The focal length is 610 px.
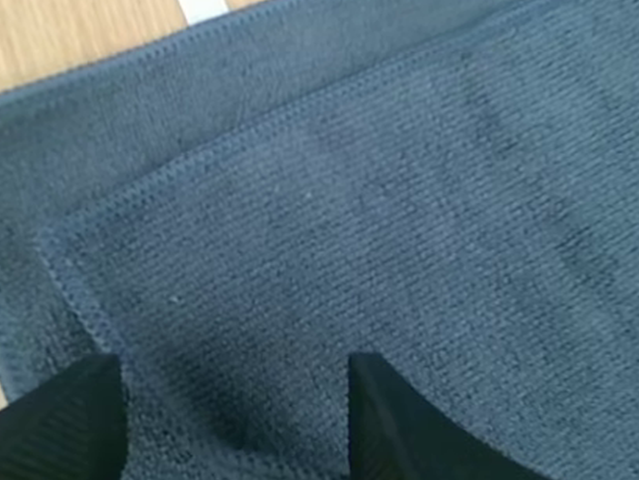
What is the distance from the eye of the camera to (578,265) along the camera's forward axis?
16.8 cm

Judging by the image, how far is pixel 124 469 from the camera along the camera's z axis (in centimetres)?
13.4

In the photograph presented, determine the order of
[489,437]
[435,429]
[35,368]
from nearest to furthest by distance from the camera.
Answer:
[435,429] → [35,368] → [489,437]

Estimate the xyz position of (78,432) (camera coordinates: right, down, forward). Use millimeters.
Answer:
(-39, 31, 98)

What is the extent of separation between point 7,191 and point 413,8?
116mm

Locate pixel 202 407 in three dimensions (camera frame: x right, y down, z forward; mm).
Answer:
(-27, 38, 139)

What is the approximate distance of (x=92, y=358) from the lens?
0.11 m

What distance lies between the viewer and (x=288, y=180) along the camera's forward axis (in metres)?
0.15

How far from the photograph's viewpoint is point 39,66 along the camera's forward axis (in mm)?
144

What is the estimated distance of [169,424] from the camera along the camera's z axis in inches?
5.39

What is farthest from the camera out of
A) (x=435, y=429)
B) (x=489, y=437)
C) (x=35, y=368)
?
(x=489, y=437)

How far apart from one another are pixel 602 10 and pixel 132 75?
13.8 centimetres

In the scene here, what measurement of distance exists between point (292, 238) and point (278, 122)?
30mm

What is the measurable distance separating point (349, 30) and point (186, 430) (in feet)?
0.36

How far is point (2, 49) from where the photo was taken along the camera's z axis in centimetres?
14.2

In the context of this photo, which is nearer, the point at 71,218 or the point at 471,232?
the point at 71,218

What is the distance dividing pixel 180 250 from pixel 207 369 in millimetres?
28

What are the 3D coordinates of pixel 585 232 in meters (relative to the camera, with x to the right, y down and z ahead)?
(0.073, -0.002, 0.170)

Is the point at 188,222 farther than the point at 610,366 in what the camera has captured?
No

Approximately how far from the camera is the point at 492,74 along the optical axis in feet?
0.56

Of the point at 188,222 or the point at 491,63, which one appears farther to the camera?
the point at 491,63

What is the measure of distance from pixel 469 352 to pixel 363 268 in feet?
0.12

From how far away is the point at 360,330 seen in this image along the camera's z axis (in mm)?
150
